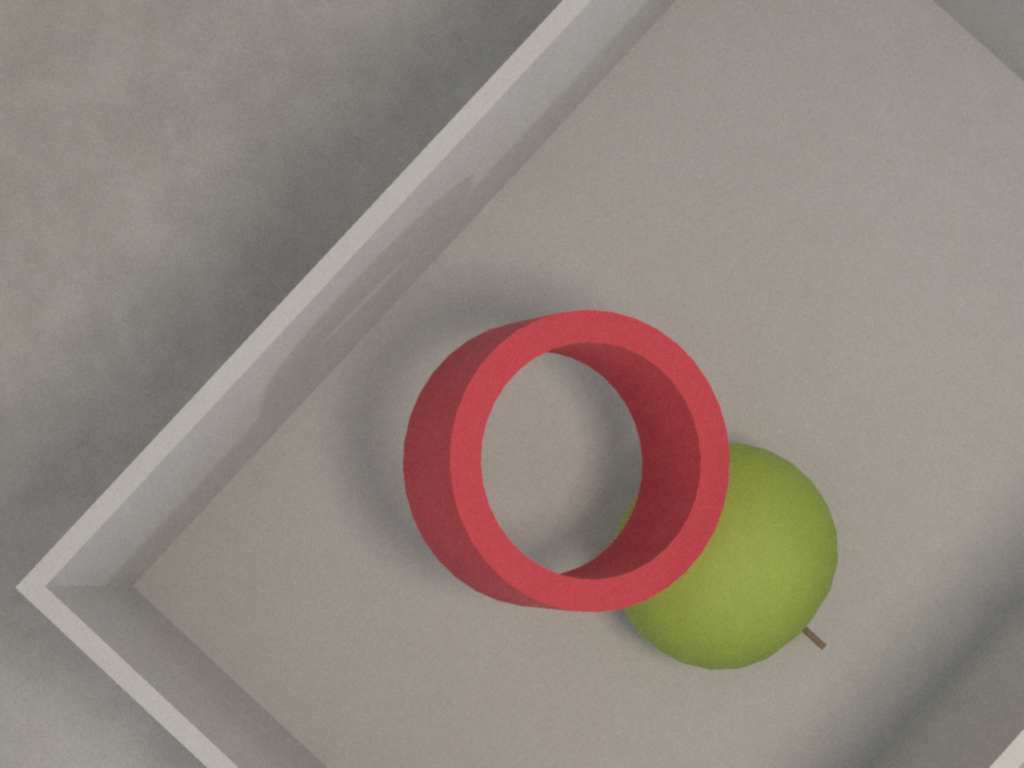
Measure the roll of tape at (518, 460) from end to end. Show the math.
True size ~ 10.7 cm
Endpoints: (403, 460), (729, 460)
Size in pixels = 729 - 403 = 326 px
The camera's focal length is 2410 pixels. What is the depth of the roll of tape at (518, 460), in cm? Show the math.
Distance from the camera = focal length * true size / size in pixels = 2410 * 10.7 / 326 = 79.1 cm
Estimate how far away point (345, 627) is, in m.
0.895
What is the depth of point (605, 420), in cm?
90.2
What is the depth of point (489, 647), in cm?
89.5
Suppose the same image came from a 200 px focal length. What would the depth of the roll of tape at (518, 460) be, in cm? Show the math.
Distance from the camera = focal length * true size / size in pixels = 200 * 10.7 / 326 = 6.6 cm
